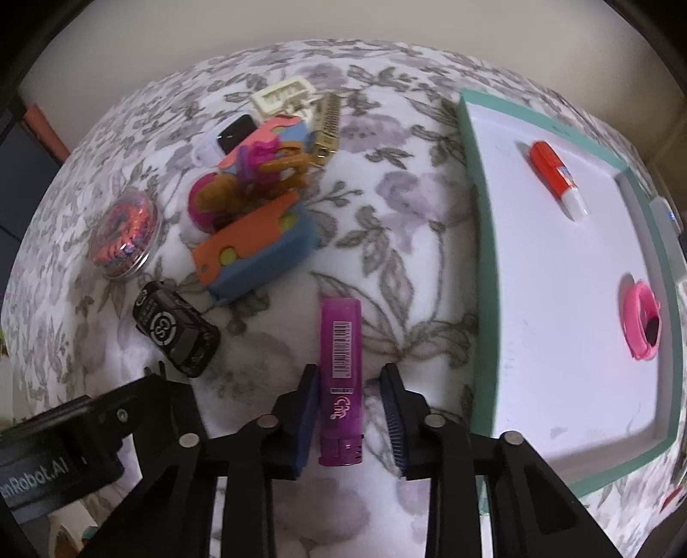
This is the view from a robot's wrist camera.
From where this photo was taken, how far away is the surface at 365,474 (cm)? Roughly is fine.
11 centimeters.
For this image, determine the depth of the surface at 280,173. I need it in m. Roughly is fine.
0.13 meters.
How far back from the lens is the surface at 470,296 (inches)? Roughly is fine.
5 inches.
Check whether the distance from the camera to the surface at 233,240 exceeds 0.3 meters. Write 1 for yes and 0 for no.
0
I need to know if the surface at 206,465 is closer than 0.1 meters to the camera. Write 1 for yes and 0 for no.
1
